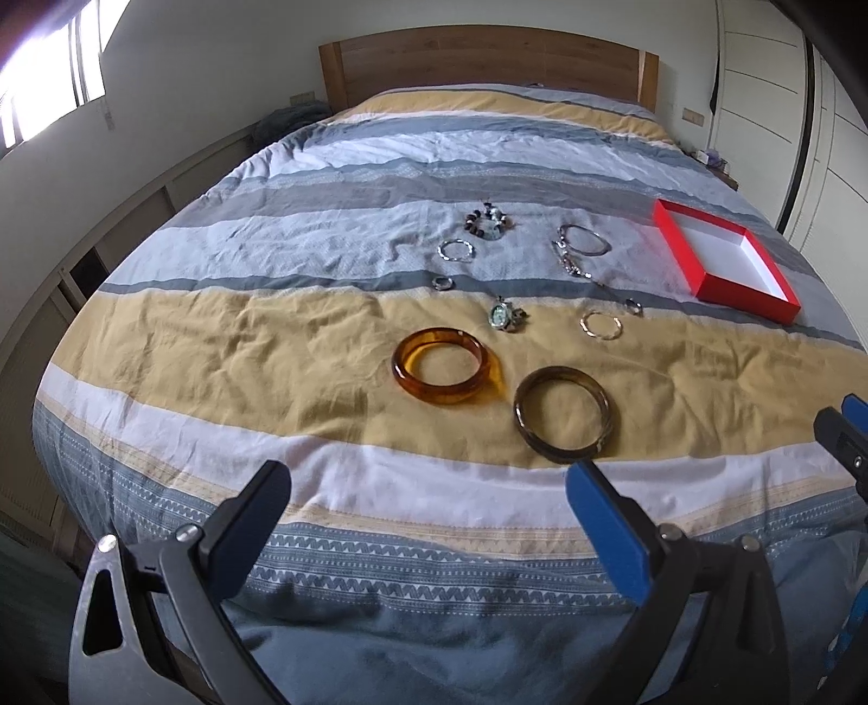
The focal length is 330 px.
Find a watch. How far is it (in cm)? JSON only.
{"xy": [504, 316], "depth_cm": 29.1}
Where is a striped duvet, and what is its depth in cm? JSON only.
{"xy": [429, 564], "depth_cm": 16.0}
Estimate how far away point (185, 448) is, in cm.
22.7
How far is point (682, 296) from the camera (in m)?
0.308
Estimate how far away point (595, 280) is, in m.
0.322
